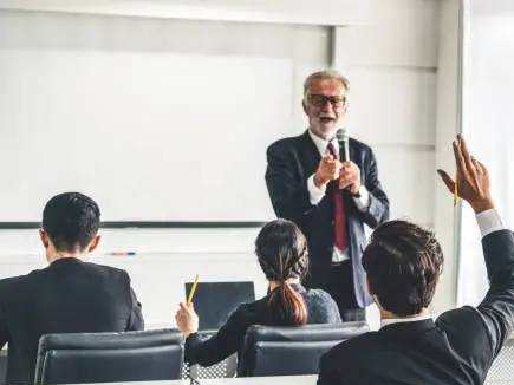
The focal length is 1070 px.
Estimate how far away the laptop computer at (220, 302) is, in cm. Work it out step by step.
Edge pixels: (193, 299), (255, 298)
Actual size ≈ 24.3 cm
Apparent size = √((255 - 193)² + (299 - 298)²) = 62 px
Distance = focal length × actual size / apparent size = 1070 × 24.3 / 62 = 419.4 cm
